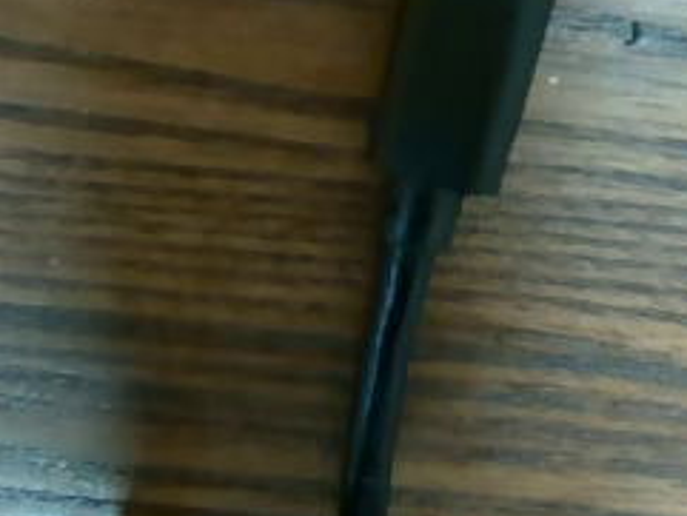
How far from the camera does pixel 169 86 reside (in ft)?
0.270

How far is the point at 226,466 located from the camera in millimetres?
92

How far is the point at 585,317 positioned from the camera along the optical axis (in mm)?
89

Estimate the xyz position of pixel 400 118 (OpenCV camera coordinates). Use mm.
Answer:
(5, -12, 78)

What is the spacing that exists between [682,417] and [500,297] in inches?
0.88

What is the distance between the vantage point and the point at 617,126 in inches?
3.31

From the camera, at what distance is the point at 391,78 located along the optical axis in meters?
0.078

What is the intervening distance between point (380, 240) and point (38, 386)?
3.6cm

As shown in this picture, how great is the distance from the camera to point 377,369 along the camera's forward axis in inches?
3.49

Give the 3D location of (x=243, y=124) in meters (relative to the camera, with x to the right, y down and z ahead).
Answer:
(-0.009, -0.012, 0.083)

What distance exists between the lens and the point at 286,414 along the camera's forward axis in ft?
0.297

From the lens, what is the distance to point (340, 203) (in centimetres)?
8.5

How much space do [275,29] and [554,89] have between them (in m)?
0.025

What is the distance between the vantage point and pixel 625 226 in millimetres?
87

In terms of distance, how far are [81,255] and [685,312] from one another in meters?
0.057

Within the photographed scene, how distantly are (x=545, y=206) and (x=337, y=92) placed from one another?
2.2cm

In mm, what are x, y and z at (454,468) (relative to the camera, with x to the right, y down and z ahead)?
(11, 21, 92)
